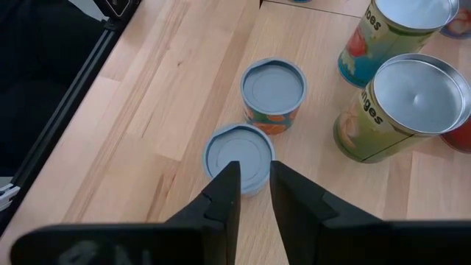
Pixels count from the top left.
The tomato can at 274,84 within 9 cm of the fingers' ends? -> No
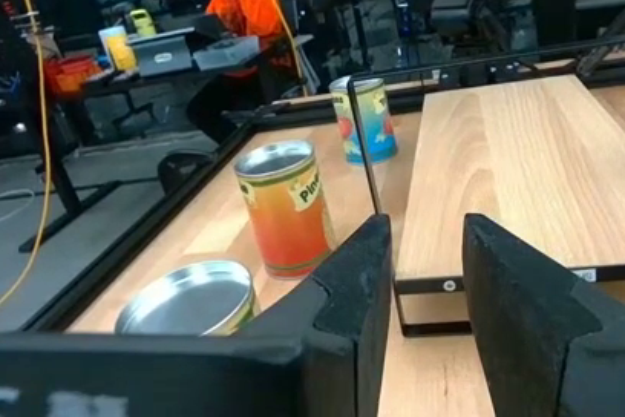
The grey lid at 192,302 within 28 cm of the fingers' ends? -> Yes
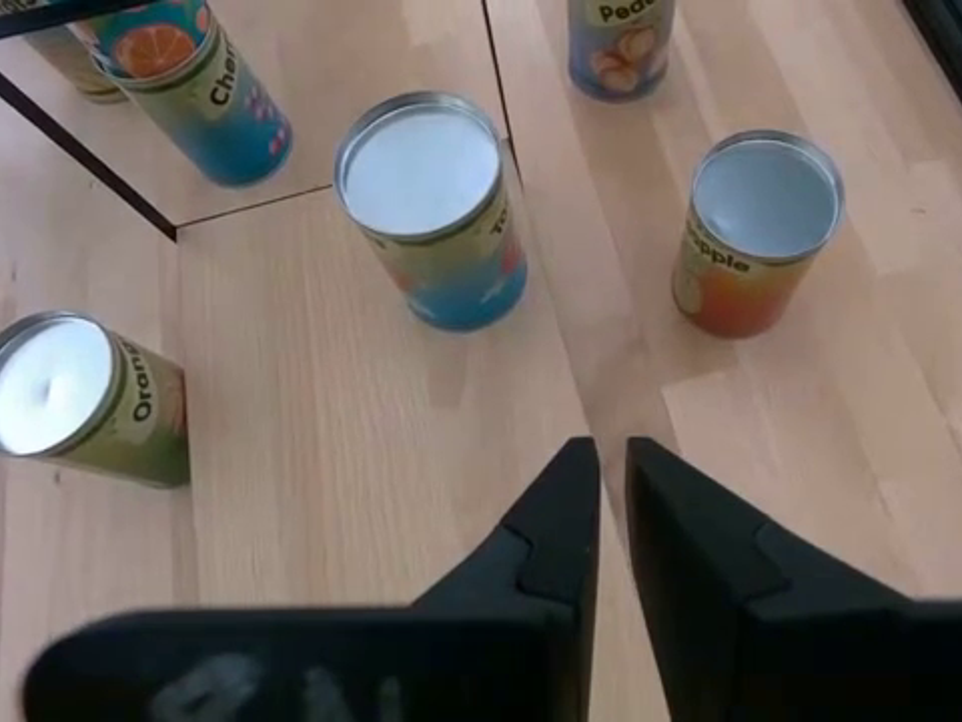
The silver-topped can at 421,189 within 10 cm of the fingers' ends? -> No
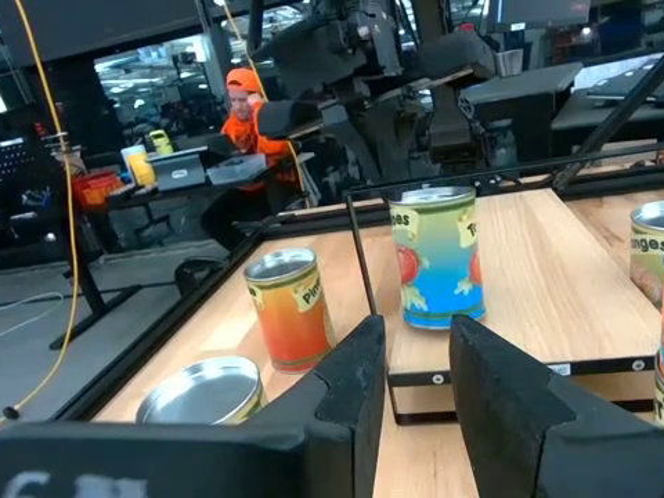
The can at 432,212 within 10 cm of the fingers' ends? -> No
